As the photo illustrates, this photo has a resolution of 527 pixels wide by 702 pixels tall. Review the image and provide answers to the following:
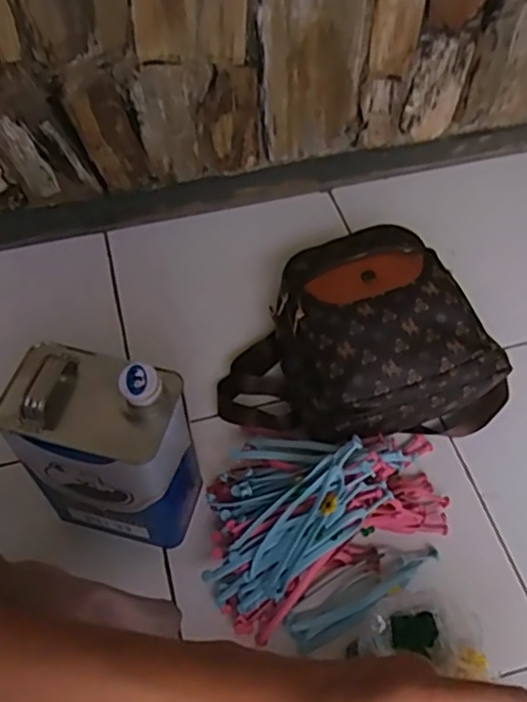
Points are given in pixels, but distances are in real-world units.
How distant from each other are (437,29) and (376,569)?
77.5 centimetres

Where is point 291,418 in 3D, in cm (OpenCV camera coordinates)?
(3.6, 8.8, 83.0)

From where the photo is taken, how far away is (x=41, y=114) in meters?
0.892

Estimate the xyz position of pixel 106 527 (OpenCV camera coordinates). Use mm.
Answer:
(-185, 210, 754)

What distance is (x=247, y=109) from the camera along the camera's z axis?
0.972 metres

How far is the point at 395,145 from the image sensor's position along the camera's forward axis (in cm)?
109.4

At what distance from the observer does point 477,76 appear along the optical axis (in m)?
1.021

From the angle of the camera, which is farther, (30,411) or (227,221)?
(227,221)

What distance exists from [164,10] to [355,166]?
0.413 meters

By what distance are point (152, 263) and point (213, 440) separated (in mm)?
379

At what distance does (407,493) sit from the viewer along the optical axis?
78.1 cm

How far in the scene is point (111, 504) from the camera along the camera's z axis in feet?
2.254

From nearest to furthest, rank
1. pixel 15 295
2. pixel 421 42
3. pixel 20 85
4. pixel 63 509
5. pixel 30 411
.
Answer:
pixel 30 411, pixel 63 509, pixel 20 85, pixel 421 42, pixel 15 295

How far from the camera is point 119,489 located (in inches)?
25.59

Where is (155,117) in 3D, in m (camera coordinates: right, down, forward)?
(-0.159, -0.344, 0.943)

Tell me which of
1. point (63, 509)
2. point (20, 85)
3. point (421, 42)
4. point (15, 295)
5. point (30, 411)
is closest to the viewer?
point (30, 411)

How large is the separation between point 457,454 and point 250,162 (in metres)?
0.561

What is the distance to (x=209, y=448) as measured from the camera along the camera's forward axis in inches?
33.12

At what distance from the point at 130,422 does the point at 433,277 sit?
41.2 cm

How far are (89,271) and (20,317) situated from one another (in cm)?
14.1

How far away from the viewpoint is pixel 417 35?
0.956 meters

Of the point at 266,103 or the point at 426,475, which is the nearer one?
the point at 426,475

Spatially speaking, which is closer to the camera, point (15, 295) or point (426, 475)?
point (426, 475)
